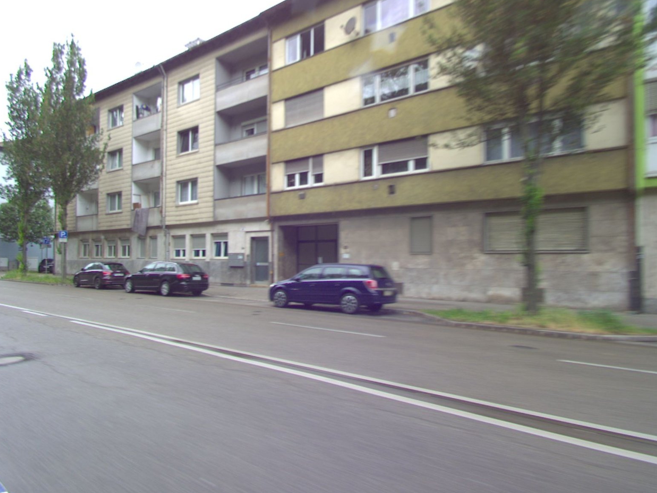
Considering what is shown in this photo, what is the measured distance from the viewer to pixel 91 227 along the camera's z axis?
30331mm

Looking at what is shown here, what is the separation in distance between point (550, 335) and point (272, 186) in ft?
45.8

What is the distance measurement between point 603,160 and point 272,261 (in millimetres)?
13520

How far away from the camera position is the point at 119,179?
92.9 feet

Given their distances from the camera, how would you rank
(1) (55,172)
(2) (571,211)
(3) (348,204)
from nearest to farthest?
(2) (571,211) → (3) (348,204) → (1) (55,172)

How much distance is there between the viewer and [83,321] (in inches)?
423

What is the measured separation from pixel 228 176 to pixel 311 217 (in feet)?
23.7

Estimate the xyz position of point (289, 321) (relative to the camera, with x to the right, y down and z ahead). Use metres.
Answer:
(-1.14, 2.08, 11.99)

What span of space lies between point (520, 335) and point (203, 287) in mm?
12641

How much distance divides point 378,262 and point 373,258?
42 cm

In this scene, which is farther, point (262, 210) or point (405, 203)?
point (262, 210)

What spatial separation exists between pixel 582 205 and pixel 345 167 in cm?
860

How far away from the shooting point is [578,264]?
13334 millimetres

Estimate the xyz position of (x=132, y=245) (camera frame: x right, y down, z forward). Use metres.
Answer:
(-13.14, -0.07, 27.59)

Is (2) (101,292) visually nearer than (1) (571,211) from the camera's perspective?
No

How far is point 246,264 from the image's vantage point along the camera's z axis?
70.7ft

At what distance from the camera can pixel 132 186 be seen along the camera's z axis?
27402 mm

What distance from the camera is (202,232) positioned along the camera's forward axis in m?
23.6

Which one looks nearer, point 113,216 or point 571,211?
point 571,211

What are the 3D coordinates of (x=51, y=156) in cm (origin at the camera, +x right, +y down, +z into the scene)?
(-1595, -505, 2340)

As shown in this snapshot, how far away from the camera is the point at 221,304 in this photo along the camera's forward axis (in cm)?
1824

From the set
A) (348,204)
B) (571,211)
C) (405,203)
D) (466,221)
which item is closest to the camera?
(571,211)

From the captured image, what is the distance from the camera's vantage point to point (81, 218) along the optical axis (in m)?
31.9
